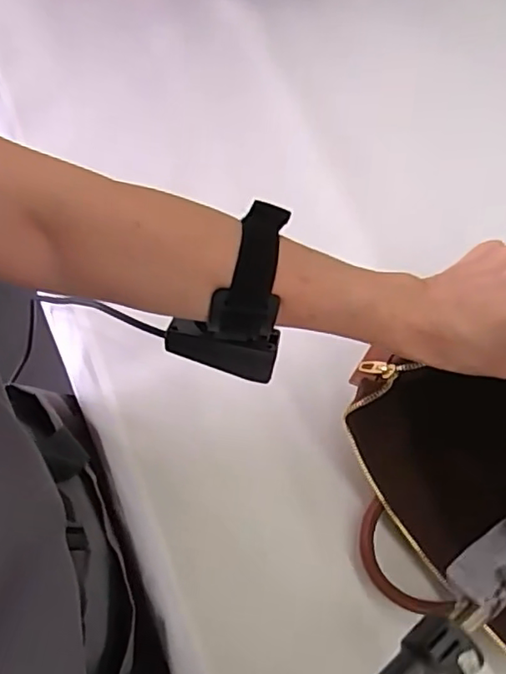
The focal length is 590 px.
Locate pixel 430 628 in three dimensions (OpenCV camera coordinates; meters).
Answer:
(0.102, 0.168, 0.333)

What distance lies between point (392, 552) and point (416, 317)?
0.191 m

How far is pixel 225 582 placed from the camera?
0.429 m

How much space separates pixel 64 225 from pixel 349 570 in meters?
0.311

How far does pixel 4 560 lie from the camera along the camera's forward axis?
231 millimetres

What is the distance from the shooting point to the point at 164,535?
0.442 meters

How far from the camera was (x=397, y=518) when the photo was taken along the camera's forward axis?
441mm

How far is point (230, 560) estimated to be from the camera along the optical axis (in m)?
0.436

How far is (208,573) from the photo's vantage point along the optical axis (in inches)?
17.03

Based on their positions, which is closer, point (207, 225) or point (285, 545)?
point (207, 225)

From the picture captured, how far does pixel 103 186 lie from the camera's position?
0.289 m

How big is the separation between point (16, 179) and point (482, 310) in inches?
9.64

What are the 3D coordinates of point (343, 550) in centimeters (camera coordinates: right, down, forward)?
(6.7, 15.9, 43.1)

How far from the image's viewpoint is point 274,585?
42.6 centimetres

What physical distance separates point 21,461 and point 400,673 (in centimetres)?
23.8

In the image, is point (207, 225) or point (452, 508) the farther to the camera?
point (452, 508)

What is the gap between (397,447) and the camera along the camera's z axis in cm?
44.8

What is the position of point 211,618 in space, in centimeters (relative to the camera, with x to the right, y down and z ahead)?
(-3.0, 21.0, 41.8)

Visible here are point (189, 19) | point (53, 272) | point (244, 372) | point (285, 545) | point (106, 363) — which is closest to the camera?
point (53, 272)

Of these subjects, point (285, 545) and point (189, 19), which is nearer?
point (285, 545)

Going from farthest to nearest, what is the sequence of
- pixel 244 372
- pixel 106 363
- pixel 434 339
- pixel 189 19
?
pixel 189 19, pixel 106 363, pixel 244 372, pixel 434 339

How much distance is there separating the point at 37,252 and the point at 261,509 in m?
0.267

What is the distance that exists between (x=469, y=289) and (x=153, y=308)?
0.173 meters
